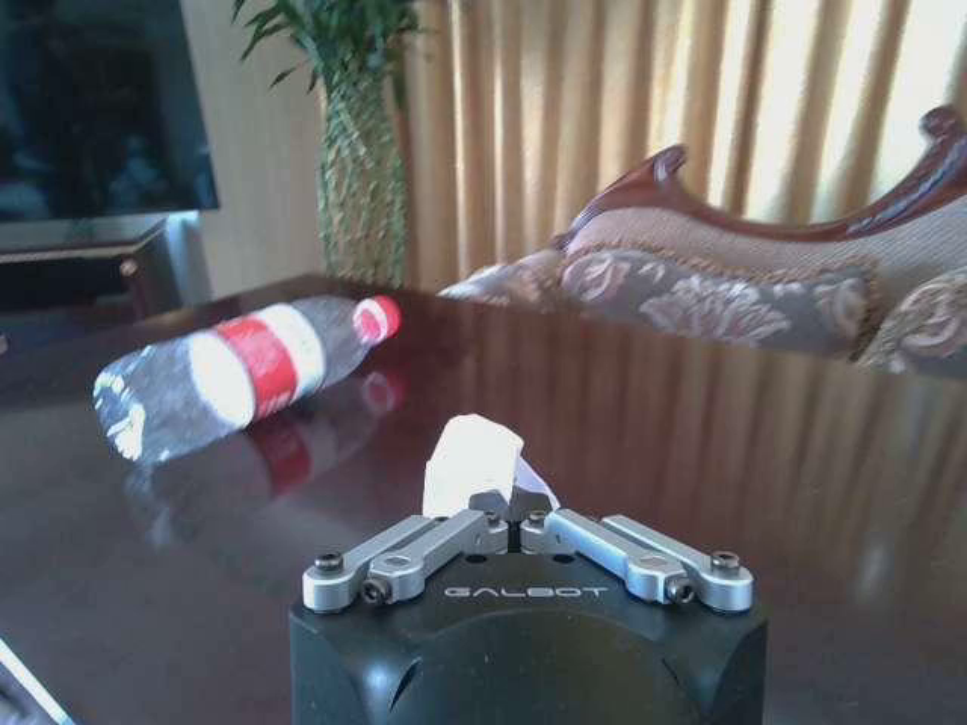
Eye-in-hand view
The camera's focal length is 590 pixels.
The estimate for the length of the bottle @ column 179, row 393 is 208mm.
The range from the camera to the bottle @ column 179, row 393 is 315mm.
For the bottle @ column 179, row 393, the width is 61mm.
